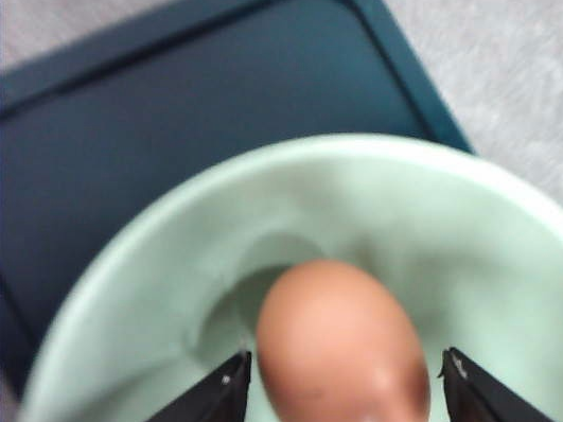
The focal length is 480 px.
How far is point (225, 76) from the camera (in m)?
0.170
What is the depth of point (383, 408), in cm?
10.8
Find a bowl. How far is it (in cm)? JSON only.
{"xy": [497, 276], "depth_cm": 13.9}
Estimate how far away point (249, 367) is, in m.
0.121
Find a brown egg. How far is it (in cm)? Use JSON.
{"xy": [341, 361], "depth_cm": 10.9}
